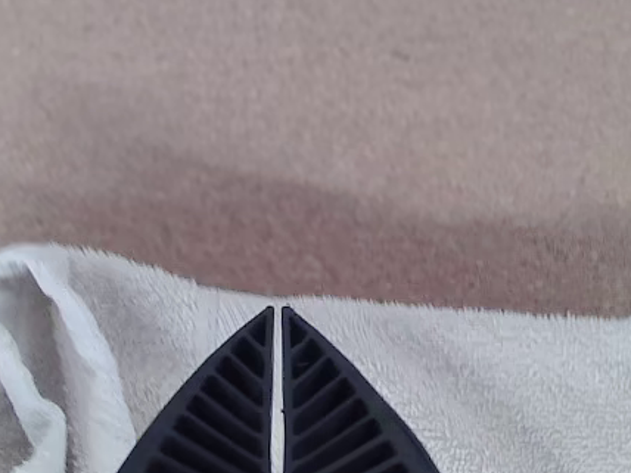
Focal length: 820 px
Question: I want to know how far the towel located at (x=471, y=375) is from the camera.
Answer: From the viewpoint of this photo, the towel located at (x=471, y=375) is 0.232m away.

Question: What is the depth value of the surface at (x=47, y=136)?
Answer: The surface at (x=47, y=136) is at a depth of 0.249m.

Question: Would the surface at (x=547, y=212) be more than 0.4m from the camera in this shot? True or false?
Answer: False.

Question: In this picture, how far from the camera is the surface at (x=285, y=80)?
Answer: In camera coordinates, the surface at (x=285, y=80) has a depth of 0.255m.

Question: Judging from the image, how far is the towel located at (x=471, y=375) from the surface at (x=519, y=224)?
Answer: The distance from the towel located at (x=471, y=375) to the surface at (x=519, y=224) is 0.052m.

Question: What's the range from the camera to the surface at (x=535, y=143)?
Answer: The estimated depth of the surface at (x=535, y=143) from the camera is 0.255m.

